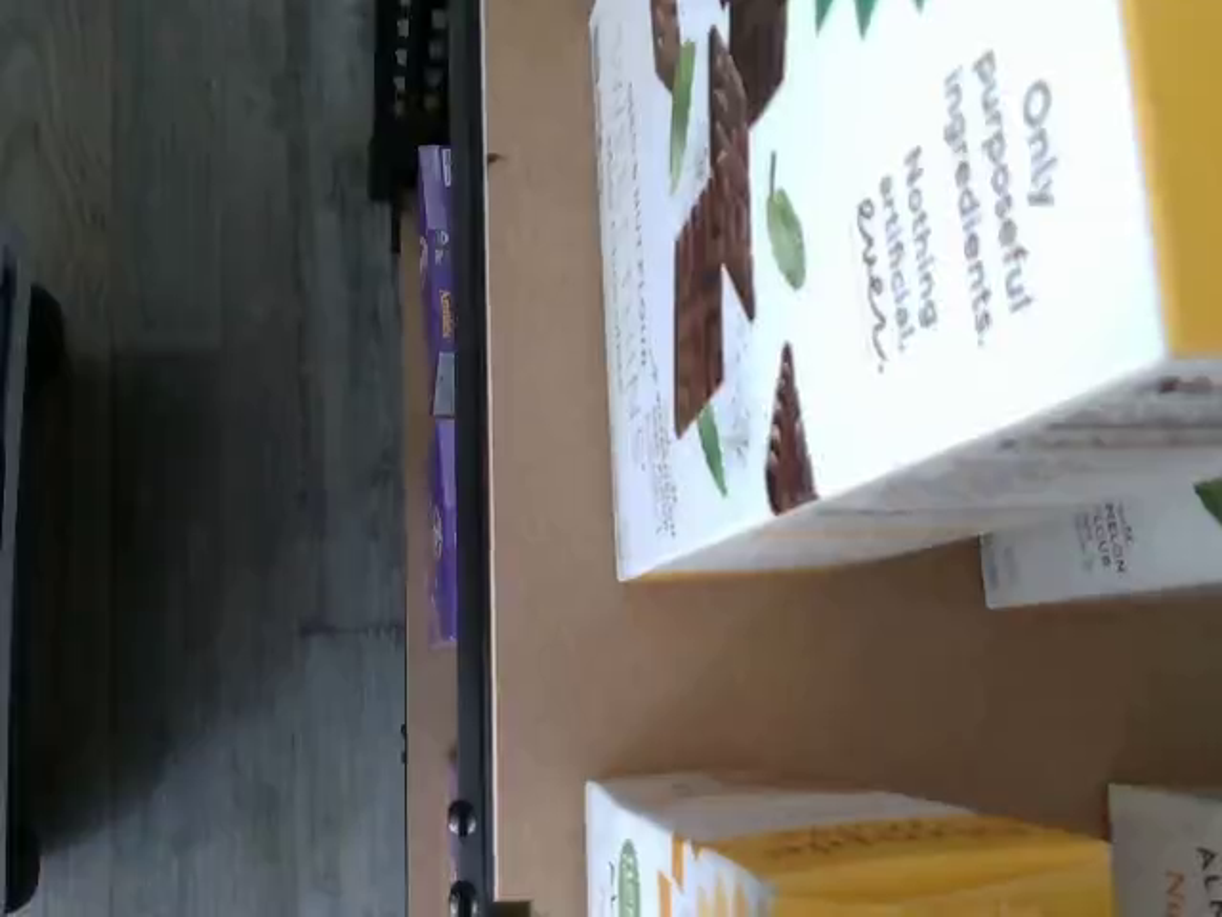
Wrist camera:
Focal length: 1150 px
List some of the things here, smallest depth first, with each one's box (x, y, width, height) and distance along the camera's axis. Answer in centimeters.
- white snack box: [590, 0, 632, 579]; 12.5 cm
- yellow and white box: [586, 776, 525, 141]; 17.8 cm
- white snack box: [981, 485, 241, 124]; 22.4 cm
- white snack box: [1109, 785, 113, 132]; 27.1 cm
- purple box: [430, 418, 28, 228]; 74.7 cm
- purple box: [418, 145, 36, 271]; 76.4 cm

